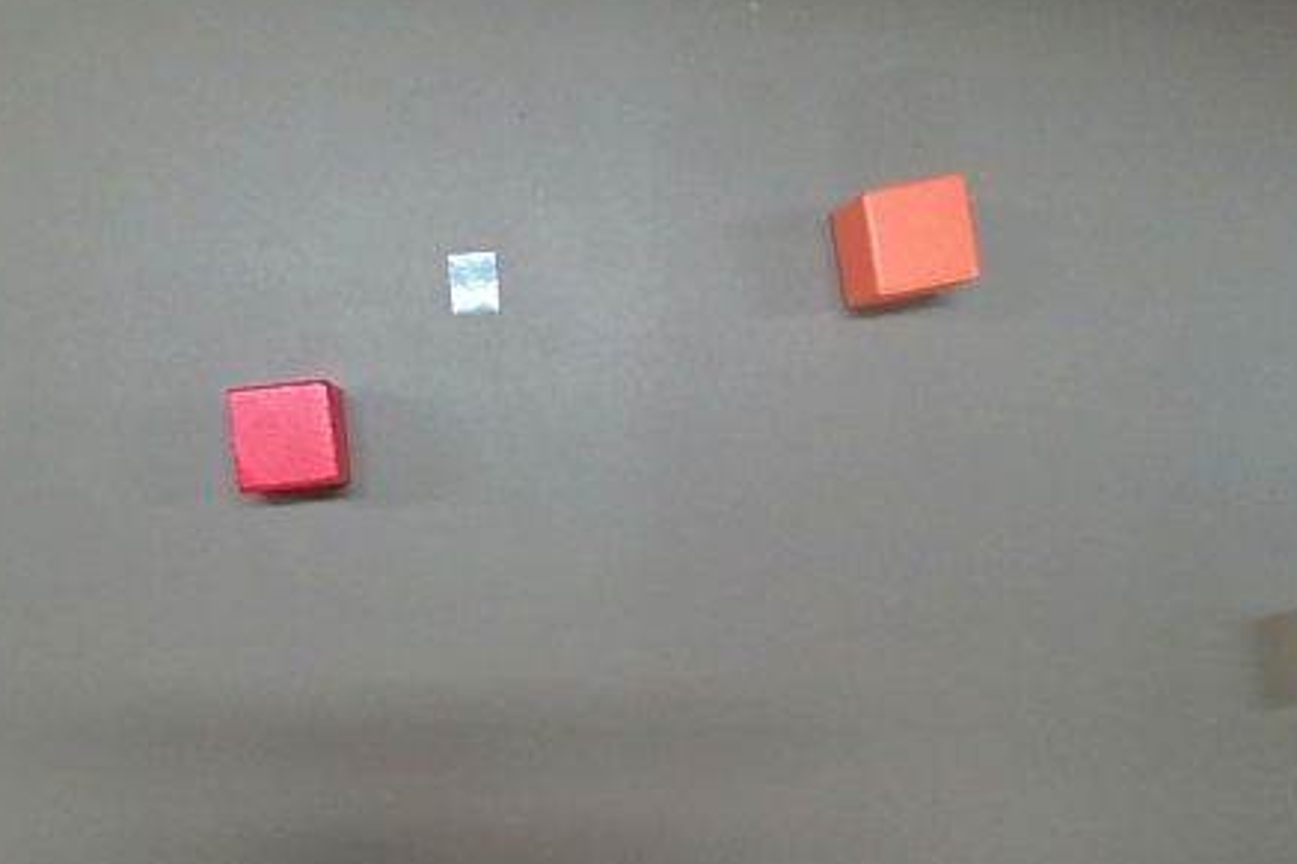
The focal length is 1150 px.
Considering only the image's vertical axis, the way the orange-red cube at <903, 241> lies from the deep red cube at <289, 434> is up.
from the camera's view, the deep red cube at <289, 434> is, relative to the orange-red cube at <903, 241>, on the left.
